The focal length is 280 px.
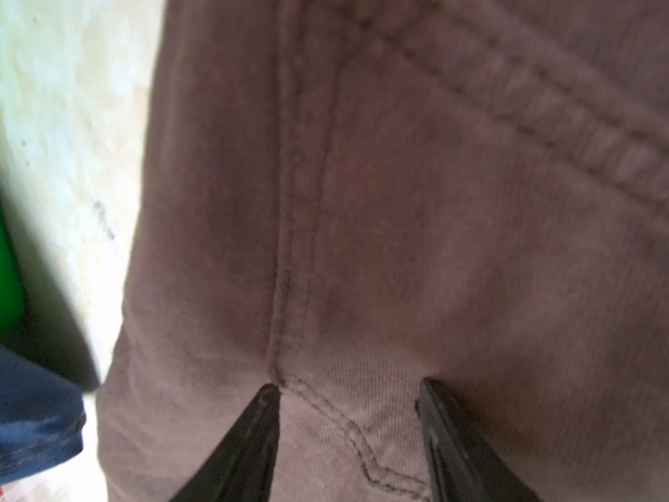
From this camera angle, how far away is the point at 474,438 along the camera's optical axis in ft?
0.237

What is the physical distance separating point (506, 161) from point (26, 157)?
25.4cm

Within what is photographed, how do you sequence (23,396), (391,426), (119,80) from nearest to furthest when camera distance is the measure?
(391,426) < (119,80) < (23,396)

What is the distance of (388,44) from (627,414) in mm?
106

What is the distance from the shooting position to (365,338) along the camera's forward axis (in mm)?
96

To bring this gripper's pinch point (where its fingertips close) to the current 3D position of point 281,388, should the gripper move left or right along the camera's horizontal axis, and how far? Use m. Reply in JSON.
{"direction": "left", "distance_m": 0.025}

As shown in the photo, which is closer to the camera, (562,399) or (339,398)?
(562,399)

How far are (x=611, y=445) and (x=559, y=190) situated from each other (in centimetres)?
6.5

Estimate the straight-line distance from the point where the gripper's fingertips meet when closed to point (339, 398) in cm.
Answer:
1.0

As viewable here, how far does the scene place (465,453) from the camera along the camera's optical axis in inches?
2.67

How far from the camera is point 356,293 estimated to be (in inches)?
3.73

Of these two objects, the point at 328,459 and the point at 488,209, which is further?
the point at 328,459

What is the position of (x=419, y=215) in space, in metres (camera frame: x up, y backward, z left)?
(0.010, -0.081, -0.025)

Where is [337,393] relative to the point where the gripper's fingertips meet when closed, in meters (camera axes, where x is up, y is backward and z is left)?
(0.000, -0.010, 0.003)

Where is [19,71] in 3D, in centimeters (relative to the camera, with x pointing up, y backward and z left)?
(8.8, -15.4, 16.6)

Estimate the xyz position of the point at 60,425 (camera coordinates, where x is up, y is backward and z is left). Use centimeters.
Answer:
(-10.4, -18.8, 17.6)

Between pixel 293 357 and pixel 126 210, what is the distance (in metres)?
0.112

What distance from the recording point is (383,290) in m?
0.091

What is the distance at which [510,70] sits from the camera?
6.0 centimetres

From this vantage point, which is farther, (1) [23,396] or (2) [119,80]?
(1) [23,396]

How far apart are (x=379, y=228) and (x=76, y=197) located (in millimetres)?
178

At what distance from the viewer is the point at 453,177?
7.4cm

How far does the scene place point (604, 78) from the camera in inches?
2.13

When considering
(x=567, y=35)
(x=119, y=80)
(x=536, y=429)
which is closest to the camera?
(x=567, y=35)

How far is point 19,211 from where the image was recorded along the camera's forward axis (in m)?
0.199

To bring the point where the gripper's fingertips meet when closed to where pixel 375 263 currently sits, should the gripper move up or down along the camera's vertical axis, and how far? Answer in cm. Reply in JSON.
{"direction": "up", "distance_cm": 4.6}

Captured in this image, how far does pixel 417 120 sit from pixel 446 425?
7.8 centimetres
